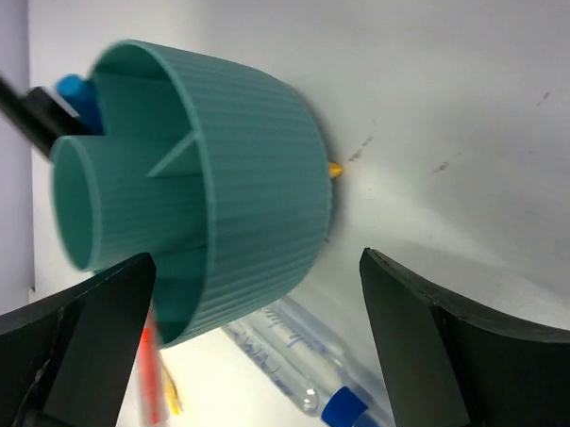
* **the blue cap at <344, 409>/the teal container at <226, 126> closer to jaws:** The teal container
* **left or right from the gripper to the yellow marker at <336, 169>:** Right
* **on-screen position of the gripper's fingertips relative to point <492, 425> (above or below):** Above
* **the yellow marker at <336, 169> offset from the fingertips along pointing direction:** 2.6 inches
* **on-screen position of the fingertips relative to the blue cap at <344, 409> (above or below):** Above
